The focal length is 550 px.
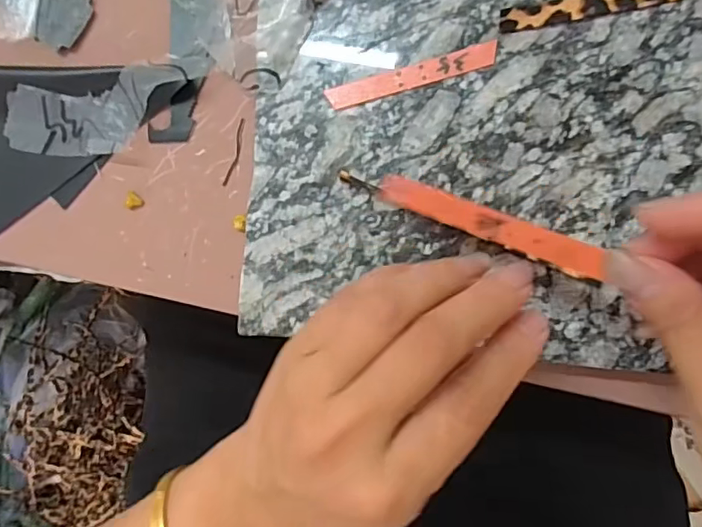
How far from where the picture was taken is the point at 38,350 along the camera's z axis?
2.989ft

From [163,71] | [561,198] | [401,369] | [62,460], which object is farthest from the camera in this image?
[62,460]

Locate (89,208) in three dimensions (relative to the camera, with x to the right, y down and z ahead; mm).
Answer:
(-147, -31, 312)

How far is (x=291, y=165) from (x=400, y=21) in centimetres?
9.1

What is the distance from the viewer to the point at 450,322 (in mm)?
170

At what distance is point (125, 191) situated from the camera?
30.7cm

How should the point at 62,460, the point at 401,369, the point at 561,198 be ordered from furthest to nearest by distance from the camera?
the point at 62,460, the point at 561,198, the point at 401,369

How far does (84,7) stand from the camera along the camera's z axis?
0.31m

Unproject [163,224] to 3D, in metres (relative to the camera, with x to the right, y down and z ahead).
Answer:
(-0.103, -0.022, 0.304)

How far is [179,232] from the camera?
303mm

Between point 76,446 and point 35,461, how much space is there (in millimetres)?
64

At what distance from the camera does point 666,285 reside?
0.18m

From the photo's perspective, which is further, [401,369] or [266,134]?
[266,134]

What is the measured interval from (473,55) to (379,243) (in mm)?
103

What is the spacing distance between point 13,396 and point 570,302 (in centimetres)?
96.8

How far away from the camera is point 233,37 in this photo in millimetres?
276

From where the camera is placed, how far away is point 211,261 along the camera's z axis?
0.30m

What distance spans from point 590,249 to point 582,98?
94 millimetres

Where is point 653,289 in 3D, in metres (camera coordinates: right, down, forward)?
(0.105, 0.009, 0.186)

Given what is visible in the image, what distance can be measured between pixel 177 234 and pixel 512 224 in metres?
0.18

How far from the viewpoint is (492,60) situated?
0.26 metres

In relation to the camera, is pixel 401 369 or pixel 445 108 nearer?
pixel 401 369

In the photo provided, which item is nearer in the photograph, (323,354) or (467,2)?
(323,354)
